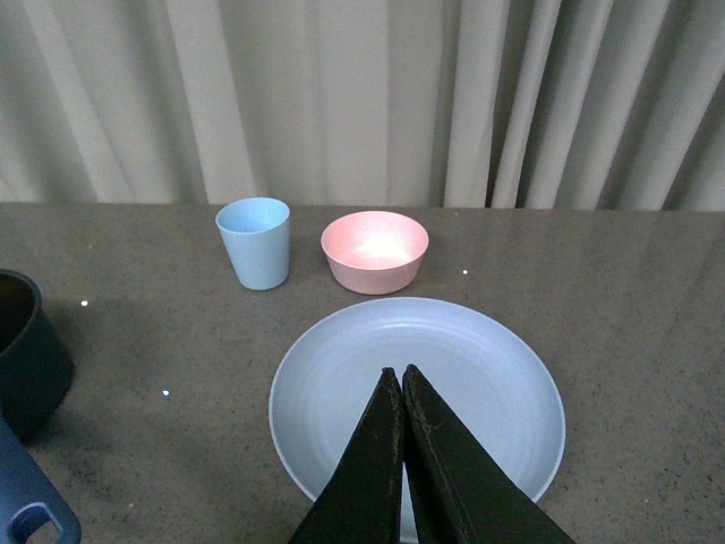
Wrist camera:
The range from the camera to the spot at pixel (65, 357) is 40.1 cm.
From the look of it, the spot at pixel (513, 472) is 32.2 cm from the camera.
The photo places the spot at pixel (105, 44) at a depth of 54.7 cm.
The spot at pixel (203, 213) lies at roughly 67.0 cm from the camera.
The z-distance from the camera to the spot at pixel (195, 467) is 33.4 cm.
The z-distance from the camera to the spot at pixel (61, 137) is 65.7 cm.
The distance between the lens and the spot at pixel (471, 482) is 6.5 cm.
